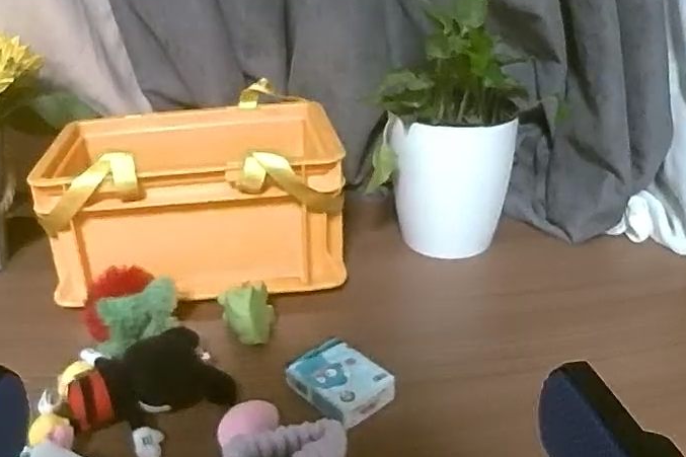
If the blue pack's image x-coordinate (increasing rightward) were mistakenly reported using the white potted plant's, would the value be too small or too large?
too large
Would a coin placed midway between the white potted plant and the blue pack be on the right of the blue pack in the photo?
yes
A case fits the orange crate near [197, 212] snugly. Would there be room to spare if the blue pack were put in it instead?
yes
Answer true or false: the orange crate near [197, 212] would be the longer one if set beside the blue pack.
true
